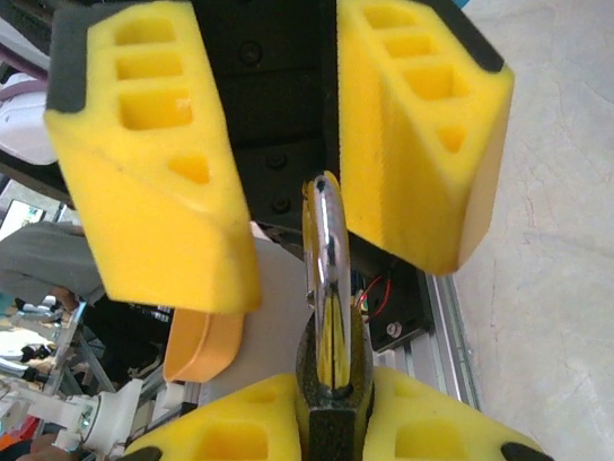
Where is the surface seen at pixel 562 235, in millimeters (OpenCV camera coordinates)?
(178, 4, 300)

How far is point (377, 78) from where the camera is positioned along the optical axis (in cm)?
8.1

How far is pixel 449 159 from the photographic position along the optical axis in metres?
0.063

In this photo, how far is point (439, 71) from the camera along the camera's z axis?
0.079 meters

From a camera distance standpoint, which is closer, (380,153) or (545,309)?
(380,153)

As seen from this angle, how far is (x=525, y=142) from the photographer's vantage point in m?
0.360

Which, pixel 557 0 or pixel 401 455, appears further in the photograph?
pixel 557 0

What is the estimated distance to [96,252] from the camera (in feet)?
0.230

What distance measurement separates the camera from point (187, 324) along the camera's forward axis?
2.540 ft

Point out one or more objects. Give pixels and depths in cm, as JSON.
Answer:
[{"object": "padlock", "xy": [333, 454], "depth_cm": 6.5}]

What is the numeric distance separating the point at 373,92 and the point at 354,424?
0.192ft

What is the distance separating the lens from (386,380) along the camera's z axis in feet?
0.275

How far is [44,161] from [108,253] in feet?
1.208

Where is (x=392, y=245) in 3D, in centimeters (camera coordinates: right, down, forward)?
(1.7, 0.3, 9.0)

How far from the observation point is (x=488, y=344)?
318 mm

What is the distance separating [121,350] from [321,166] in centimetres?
318.5

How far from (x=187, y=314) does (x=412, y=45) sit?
2.500ft

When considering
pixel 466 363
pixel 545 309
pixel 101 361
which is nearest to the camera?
pixel 545 309
